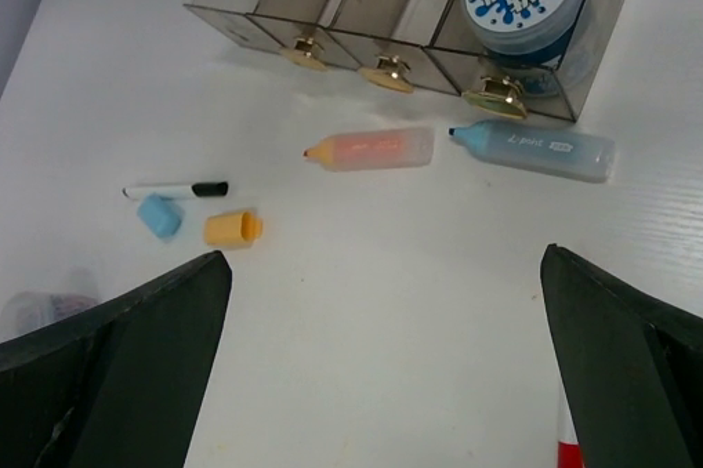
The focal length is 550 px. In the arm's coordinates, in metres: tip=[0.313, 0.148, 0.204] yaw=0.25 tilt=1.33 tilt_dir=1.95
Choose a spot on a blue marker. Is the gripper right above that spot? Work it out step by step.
Blue marker: pixel (568, 153)
Where the gripper would land: (550, 345)
Offset right in the picture ≈ 0.027 m
Offset up in the picture ≈ 0.101 m
Picture right, in the arm's axes = (cos(yaw), sin(yaw)) = (cos(0.25), sin(0.25)) = (0.969, 0.247)
Picture up, in the arm's axes = (-sin(yaw), cos(yaw)) = (-0.247, 0.969)
Move = offset right × picture right + offset up × picture up = 0.027 × (0.969, 0.247) + 0.101 × (-0.247, 0.969) = (0.001, 0.105) m
New position = tip + move = (0.313, 0.148) + (0.001, 0.105) = (0.314, 0.253) m
Distance to move = √(0.001² + 0.105²) = 0.105 m
Lined up (within 0.02 m)? 0.105 ≥ 0.02, so no
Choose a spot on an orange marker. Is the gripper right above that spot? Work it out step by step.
Orange marker: pixel (408, 147)
Where the gripper would land: (550, 345)
Offset right in the picture ≈ -0.074 m
Offset up in the picture ≈ 0.130 m
Picture right, in the arm's axes = (cos(yaw), sin(yaw)) = (cos(0.25), sin(0.25)) = (0.969, 0.247)
Picture up, in the arm's axes = (-sin(yaw), cos(yaw)) = (-0.247, 0.969)
Move = offset right × picture right + offset up × picture up = -0.074 × (0.969, 0.247) + 0.130 × (-0.247, 0.969) = (-0.104, 0.108) m
New position = tip + move = (0.313, 0.148) + (-0.104, 0.108) = (0.209, 0.256) m
Distance to move = √((-0.104)² + 0.108²) = 0.150 m
Lined up (within 0.02 m)? 0.150 ≥ 0.02, so no
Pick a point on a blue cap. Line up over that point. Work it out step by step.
Blue cap: pixel (159, 214)
Where the gripper would land: (550, 345)
Offset right in the picture ≈ -0.302 m
Offset up in the picture ≈ 0.124 m
Picture right, in the arm's axes = (cos(yaw), sin(yaw)) = (cos(0.25), sin(0.25)) = (0.969, 0.247)
Picture up, in the arm's axes = (-sin(yaw), cos(yaw)) = (-0.247, 0.969)
Move = offset right × picture right + offset up × picture up = -0.302 × (0.969, 0.247) + 0.124 × (-0.247, 0.969) = (-0.323, 0.046) m
New position = tip + move = (0.313, 0.148) + (-0.323, 0.046) = (-0.010, 0.194) m
Distance to move = √((-0.323)² + 0.046²) = 0.326 m
Lined up before the move (within 0.02 m)? 0.326 ≥ 0.02, so no
